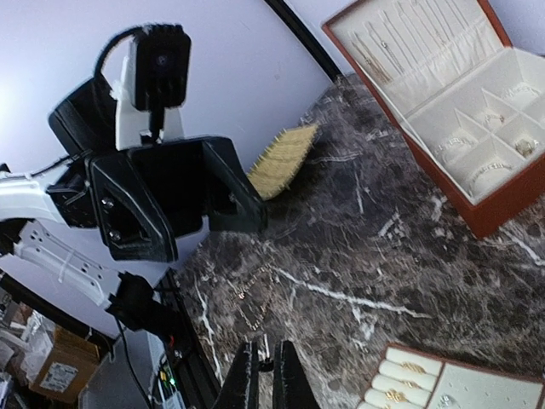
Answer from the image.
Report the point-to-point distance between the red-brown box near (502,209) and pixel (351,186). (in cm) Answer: Roughly 24.9 cm in a straight line.
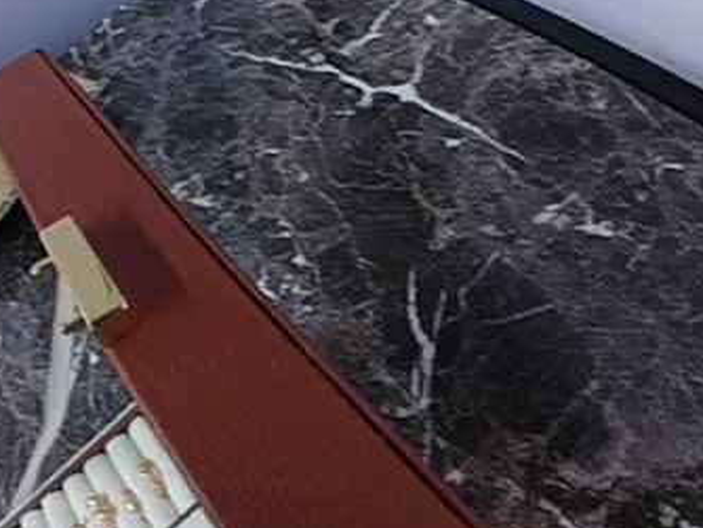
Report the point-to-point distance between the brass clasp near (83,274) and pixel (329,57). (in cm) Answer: Roughly 39.5 cm in a straight line.
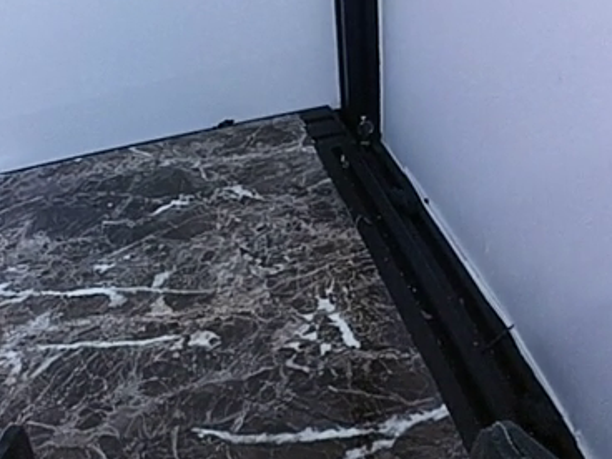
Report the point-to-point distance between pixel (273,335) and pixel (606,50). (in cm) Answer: Roughly 21.0 cm in a straight line.
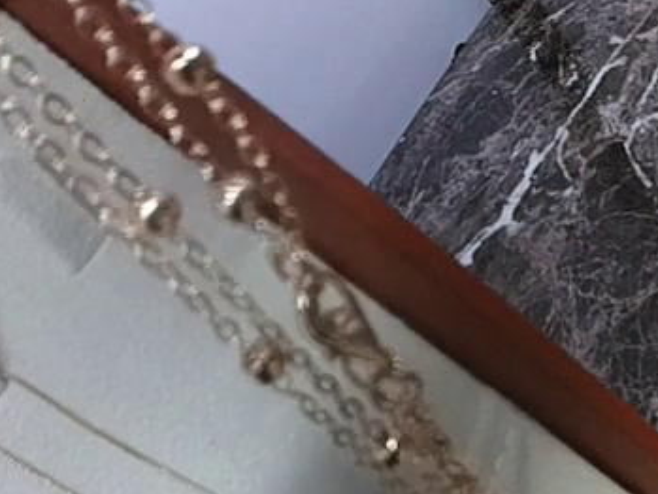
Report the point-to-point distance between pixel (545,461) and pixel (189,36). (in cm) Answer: Roughly 39.5 cm in a straight line.
